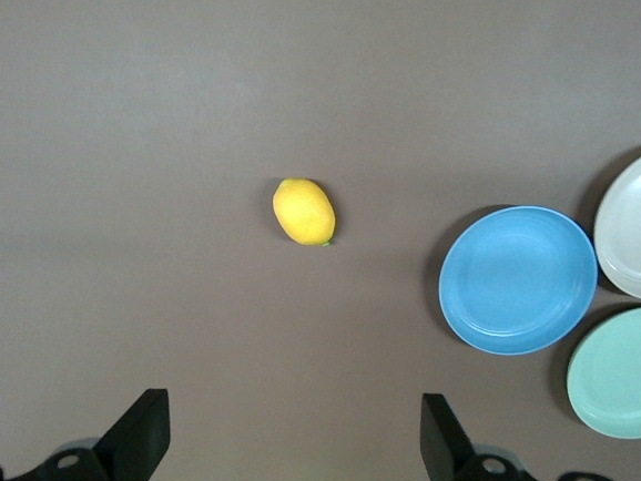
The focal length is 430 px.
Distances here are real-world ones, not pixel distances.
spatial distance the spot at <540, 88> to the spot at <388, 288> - 30.2 centimeters
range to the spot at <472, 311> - 56.3 centimeters
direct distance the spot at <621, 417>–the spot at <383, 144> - 51.2 centimeters
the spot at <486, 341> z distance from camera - 56.6 centimeters
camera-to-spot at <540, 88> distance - 50.6 centimeters
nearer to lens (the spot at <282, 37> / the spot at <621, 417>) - the spot at <282, 37>
